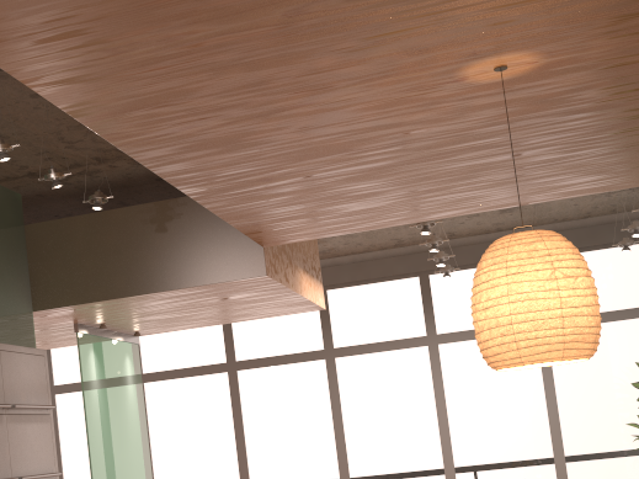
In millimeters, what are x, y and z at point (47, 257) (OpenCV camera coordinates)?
(-1751, 112, 6897)

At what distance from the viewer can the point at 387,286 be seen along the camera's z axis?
1095 cm

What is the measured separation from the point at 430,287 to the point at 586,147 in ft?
18.7

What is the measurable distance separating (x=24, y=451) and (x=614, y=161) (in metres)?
3.34

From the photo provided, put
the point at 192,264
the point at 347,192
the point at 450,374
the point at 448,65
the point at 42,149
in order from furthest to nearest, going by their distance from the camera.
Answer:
the point at 450,374
the point at 192,264
the point at 42,149
the point at 347,192
the point at 448,65

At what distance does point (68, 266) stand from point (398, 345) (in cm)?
471

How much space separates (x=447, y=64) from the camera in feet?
12.5

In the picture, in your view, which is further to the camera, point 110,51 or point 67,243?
point 67,243

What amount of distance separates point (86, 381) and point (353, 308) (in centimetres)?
389

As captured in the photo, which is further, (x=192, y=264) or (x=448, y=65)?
(x=192, y=264)

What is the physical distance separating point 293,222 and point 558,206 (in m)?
4.49

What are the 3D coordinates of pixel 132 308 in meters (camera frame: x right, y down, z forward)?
(-1.26, 0.46, 7.27)

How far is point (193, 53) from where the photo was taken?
3342 mm

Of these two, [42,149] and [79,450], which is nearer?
[42,149]

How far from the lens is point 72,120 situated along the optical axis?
568 centimetres

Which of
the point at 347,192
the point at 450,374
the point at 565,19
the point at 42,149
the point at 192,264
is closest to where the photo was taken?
the point at 565,19

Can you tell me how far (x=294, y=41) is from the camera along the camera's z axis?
3.37 meters

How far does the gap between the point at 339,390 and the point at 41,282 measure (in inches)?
182

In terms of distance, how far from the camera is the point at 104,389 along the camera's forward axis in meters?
7.97

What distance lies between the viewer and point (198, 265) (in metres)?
6.71

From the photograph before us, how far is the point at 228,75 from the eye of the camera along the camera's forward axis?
11.7 ft

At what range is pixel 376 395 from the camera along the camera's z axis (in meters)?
10.8

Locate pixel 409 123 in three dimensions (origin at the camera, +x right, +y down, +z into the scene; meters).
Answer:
(0.35, -0.45, 4.44)
